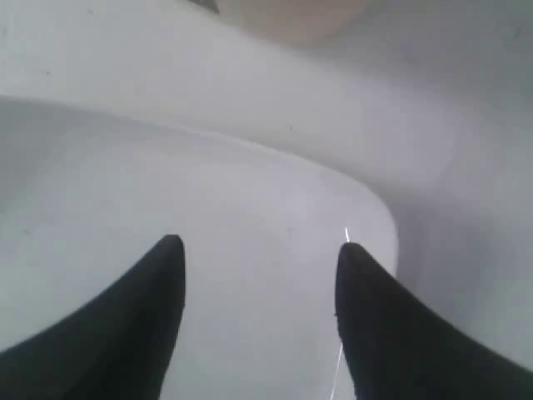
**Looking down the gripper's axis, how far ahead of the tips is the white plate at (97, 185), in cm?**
10.7 cm

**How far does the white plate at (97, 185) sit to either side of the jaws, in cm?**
8.8 cm left

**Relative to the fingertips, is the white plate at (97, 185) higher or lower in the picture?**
higher

